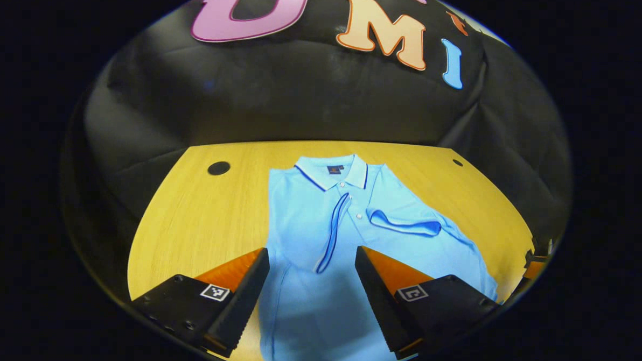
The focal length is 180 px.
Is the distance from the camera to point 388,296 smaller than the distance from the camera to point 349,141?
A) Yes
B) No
A

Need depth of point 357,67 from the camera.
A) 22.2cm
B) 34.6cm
B

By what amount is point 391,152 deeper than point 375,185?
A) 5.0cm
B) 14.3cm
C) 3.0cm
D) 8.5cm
B

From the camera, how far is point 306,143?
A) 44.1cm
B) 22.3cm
A

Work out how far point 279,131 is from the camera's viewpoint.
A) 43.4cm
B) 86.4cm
A

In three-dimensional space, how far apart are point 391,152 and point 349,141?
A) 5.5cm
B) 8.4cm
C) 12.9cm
C

